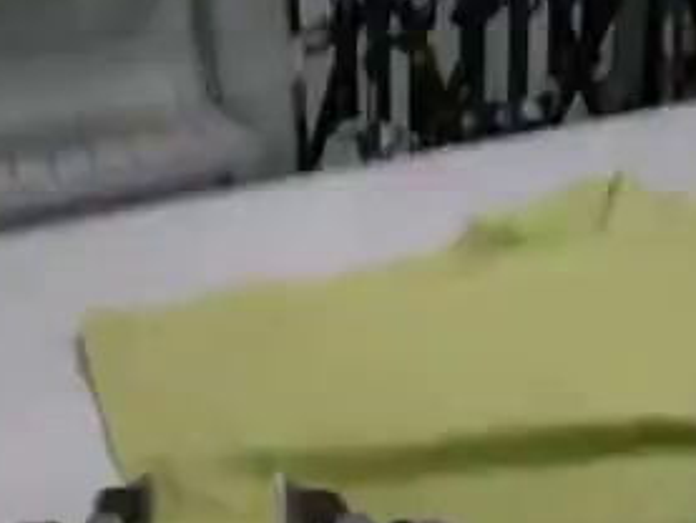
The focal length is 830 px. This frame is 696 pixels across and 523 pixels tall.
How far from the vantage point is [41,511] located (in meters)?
0.342

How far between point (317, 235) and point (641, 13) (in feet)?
3.979

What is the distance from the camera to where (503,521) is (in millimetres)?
337

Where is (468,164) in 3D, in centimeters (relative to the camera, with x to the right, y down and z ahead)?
(10.2, -8.5, 78.1)

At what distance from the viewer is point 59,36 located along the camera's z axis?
54.24 inches

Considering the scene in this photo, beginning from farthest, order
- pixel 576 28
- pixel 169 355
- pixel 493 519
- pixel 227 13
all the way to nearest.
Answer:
pixel 576 28 > pixel 227 13 > pixel 169 355 > pixel 493 519

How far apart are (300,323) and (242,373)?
6.3 centimetres

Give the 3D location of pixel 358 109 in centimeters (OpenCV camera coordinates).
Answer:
(1.0, -26.1, 147.8)

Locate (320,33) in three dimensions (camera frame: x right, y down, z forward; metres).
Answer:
(-0.054, -0.393, 1.478)

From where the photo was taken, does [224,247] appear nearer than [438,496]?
No

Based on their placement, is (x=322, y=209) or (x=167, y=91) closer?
(x=322, y=209)

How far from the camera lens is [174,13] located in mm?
1447

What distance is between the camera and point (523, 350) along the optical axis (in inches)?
17.88

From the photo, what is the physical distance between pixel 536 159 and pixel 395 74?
22.87 inches

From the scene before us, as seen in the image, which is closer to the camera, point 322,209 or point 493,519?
point 493,519

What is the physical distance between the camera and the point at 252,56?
1.211 meters

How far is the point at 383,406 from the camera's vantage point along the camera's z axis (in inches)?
16.12

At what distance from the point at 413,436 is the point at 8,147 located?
3.535 feet

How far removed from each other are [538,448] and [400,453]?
58mm

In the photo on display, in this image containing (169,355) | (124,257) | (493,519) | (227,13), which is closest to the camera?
(493,519)

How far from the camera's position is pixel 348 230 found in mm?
644

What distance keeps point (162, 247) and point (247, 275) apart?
0.305 ft

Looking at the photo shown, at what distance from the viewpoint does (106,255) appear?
0.624 meters
